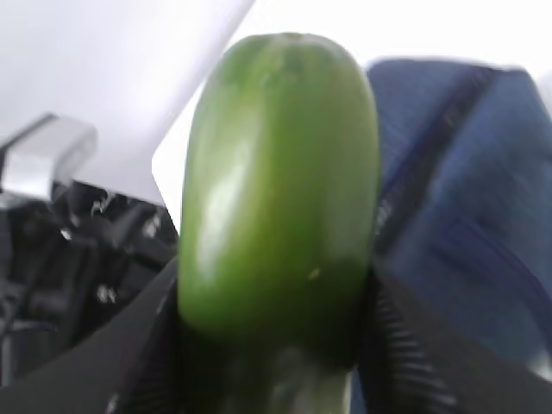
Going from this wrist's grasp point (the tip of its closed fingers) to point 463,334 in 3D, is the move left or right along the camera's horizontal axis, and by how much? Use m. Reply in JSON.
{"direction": "right", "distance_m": 0.035}

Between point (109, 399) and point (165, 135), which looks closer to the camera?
point (109, 399)

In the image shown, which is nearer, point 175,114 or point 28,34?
point 28,34

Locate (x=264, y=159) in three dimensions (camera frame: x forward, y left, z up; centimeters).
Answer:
(7.5, 0.2, 0.6)

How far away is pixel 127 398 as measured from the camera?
65mm

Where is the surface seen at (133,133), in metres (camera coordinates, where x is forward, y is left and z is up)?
(0.769, 0.262, 0.105)

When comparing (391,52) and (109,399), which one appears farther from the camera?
(391,52)

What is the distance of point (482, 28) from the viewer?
1.284 ft

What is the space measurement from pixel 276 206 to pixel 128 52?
2.286 feet

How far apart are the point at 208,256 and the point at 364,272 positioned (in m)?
0.04

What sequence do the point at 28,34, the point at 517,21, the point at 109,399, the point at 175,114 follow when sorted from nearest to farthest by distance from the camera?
the point at 109,399
the point at 517,21
the point at 28,34
the point at 175,114

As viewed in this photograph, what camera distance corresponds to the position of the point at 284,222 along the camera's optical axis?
7.7cm

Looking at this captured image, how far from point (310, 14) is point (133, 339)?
55.8 cm

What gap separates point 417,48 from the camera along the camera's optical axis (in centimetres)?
43.3

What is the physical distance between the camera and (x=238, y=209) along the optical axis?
77 mm

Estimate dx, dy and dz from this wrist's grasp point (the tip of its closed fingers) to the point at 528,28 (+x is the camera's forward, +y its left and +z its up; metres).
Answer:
(0.241, -0.213, 0.163)

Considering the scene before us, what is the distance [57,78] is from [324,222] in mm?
708

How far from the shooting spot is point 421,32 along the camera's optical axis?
1.430 ft

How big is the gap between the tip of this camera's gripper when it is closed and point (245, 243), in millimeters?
46

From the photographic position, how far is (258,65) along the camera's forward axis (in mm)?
77

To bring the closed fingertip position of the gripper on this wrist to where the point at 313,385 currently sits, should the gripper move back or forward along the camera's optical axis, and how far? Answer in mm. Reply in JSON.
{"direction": "back", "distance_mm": 29}

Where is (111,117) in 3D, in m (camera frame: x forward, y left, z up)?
(0.736, 0.288, 0.127)

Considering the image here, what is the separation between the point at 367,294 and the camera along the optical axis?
0.10m

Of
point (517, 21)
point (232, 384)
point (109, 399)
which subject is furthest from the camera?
point (517, 21)

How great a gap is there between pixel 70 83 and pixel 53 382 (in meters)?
0.71

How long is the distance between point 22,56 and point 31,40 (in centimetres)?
2.7

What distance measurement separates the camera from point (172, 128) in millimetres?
744
